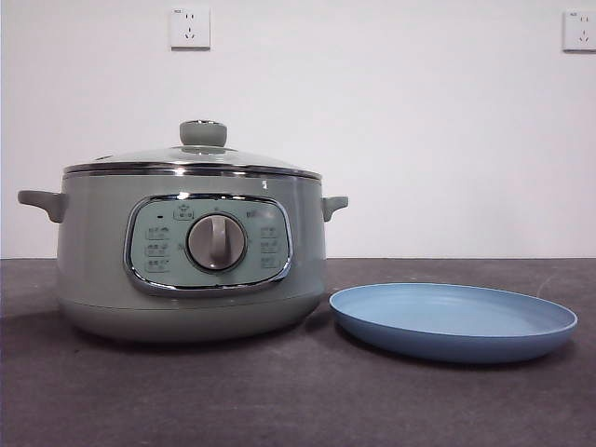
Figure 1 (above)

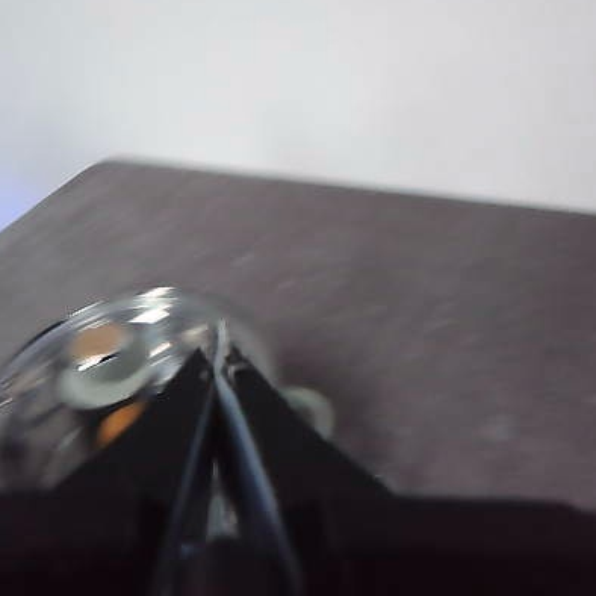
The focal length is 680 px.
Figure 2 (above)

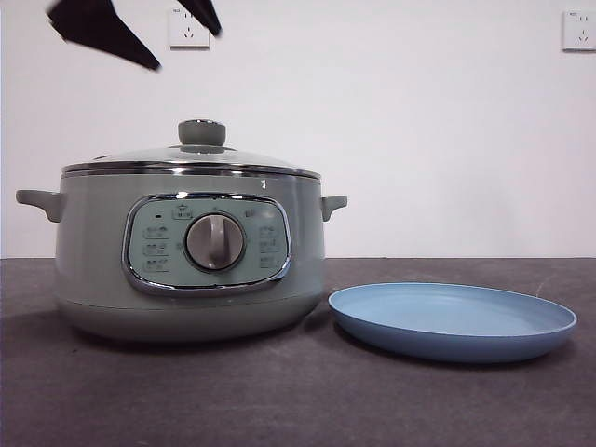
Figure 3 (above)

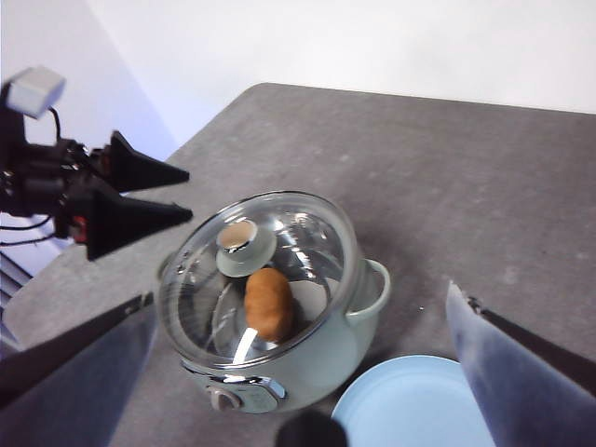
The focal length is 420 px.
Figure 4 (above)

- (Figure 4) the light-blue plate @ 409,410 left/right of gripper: right
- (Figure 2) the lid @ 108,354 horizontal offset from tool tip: left 2.9 inches
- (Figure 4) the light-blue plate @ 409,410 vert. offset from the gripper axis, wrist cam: down 11.0 inches
